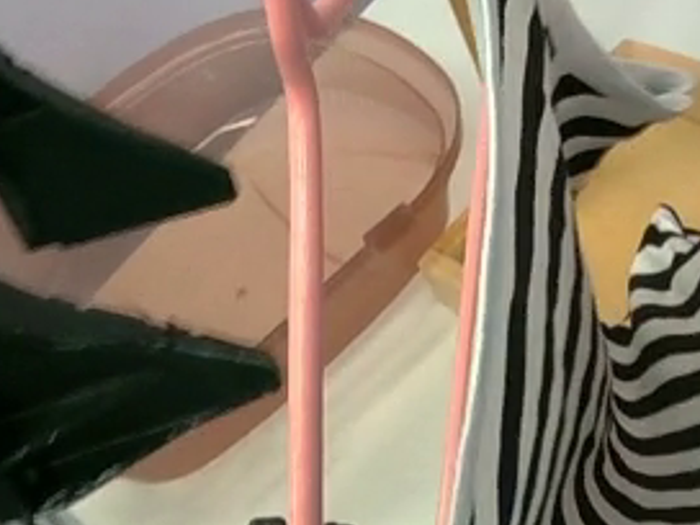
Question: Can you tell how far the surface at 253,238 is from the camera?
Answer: About 888 millimetres

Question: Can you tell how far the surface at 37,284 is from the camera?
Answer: About 878 millimetres

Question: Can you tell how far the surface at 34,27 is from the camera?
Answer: About 847 millimetres

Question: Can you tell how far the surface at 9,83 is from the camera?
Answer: About 315 millimetres

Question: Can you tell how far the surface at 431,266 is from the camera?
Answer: About 726 millimetres

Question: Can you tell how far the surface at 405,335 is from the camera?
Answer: About 759 millimetres

